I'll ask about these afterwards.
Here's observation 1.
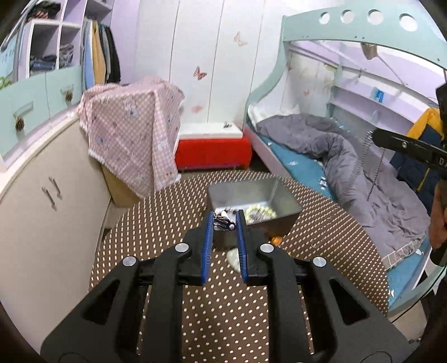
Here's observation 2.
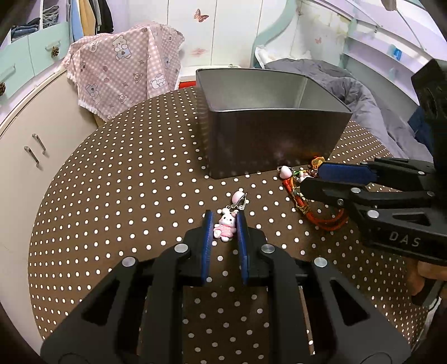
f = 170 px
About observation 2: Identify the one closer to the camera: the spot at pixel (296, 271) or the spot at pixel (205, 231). The spot at pixel (296, 271).
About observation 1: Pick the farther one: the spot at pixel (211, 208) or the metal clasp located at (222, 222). The spot at pixel (211, 208).
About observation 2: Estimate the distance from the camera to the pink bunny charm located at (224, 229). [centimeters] 12.0 cm.
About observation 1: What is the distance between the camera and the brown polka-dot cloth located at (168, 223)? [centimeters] 29.6 cm.
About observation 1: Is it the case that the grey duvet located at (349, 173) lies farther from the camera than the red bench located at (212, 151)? No.
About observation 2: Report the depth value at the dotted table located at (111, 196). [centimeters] 13.1 cm.
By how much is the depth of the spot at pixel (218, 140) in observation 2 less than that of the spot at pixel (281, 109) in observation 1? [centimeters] 166.4 cm.
